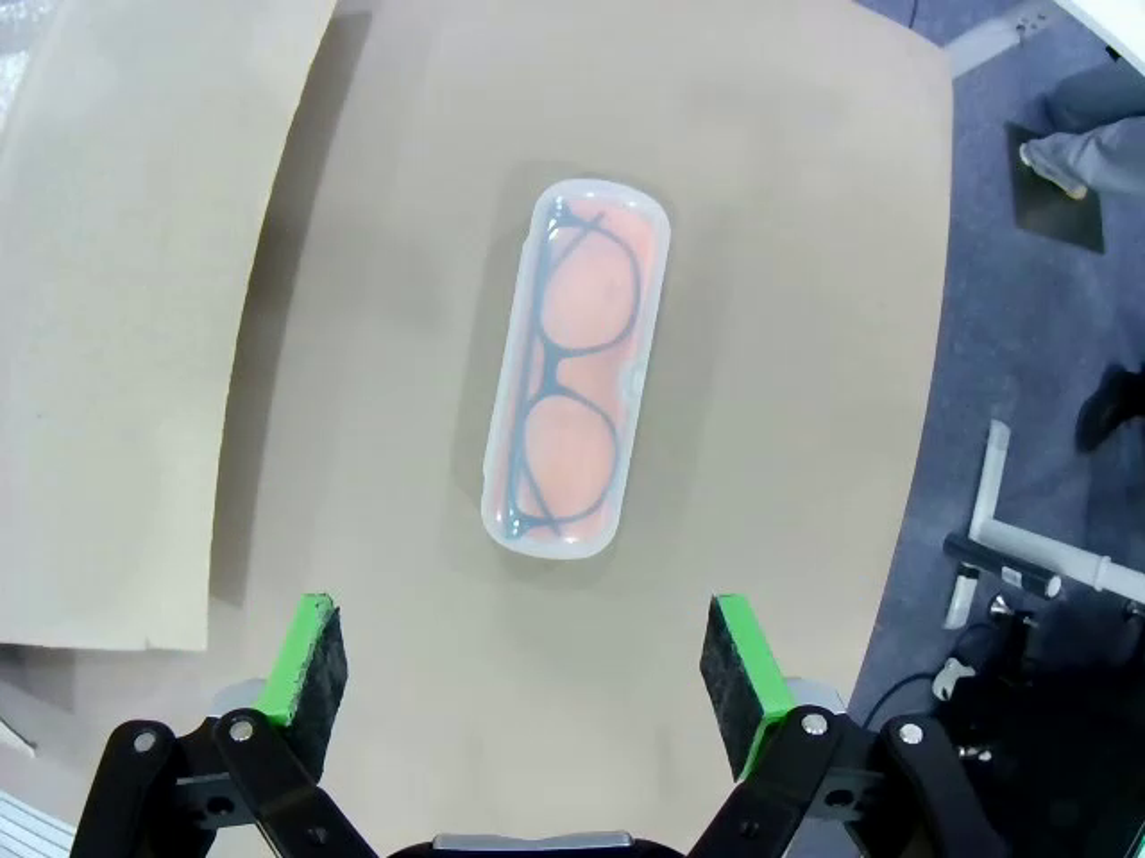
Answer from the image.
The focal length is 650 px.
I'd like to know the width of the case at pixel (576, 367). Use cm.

roughly 6.5 cm

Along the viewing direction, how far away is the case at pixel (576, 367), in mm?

roughly 290 mm

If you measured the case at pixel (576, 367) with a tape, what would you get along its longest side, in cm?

roughly 17.8 cm

